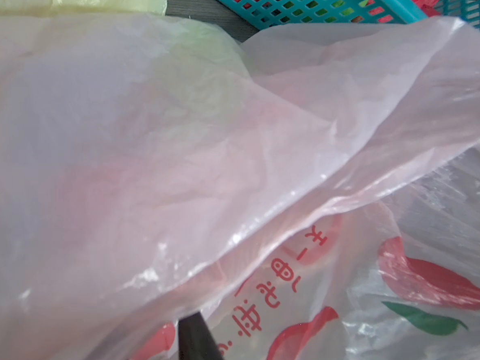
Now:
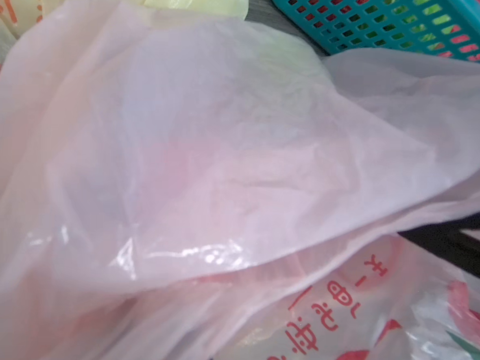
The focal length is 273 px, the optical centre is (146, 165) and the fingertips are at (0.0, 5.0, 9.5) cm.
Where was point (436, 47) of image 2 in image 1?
[355, 19]
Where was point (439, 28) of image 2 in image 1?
[356, 2]
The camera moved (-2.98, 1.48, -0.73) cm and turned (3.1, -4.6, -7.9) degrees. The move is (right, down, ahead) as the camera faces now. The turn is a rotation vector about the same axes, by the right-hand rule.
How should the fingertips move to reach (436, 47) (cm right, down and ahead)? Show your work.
Same point in image 1: (355, 19)
Lens distortion: small
Corrected for the turn = (355, 19) rotated by (-3.1, 4.6, 7.9) degrees = (405, 61)
Shift in x = 405 - 436 = -31 px
Pixels from centre = 405 - 146 = 259 px
Depth = (focal length * move right - pixels from centre * move ahead) / shift = (273 * (-2.98) - 259 * (-0.73)) / (-31) = (-813.54 - (-189.07)) / (-31) = -624.47 / (-31) = 20.1 cm
Right of the camera: about 21.4 cm
Down from the camera: about -8.2 cm
Offset = (right, down, depth) - fingertips = (21.4, -8.2, 20.1) - (0.0, 5.0, 9.5) = (21.4, -13.2, 10.6) cm
Between the fingers? no
